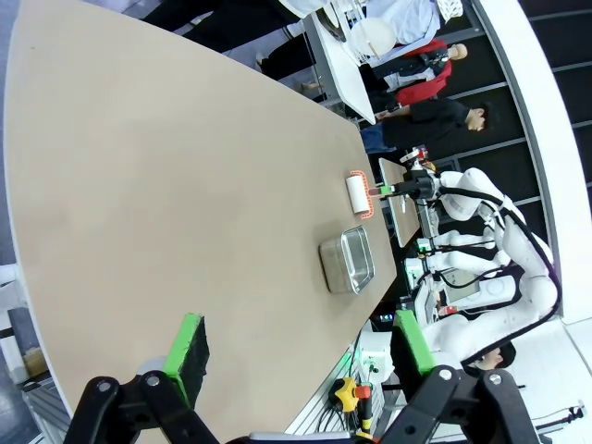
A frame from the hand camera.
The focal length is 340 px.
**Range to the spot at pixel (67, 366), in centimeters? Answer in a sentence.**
The distance between the lens and the spot at pixel (67, 366) is 20.7 cm.

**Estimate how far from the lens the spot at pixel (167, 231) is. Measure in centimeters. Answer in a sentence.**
The distance from the camera to the spot at pixel (167, 231) is 34.3 cm.

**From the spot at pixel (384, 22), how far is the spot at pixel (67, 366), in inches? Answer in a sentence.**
Measured point to point, the spot at pixel (384, 22) and the spot at pixel (67, 366) are 97.8 in apart.

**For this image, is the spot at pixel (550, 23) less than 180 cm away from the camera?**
No

